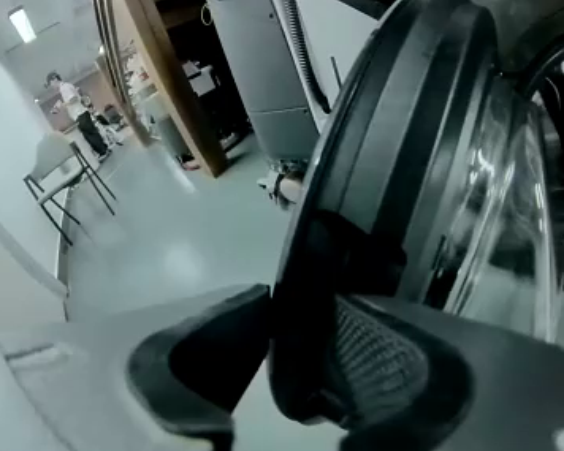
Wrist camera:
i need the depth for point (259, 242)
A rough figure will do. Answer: approx. 41 inches
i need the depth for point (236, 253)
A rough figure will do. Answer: approx. 42 inches
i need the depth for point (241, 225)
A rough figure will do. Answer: approx. 46 inches
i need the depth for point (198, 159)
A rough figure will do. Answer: approx. 59 inches
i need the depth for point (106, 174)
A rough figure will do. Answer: approx. 108 inches
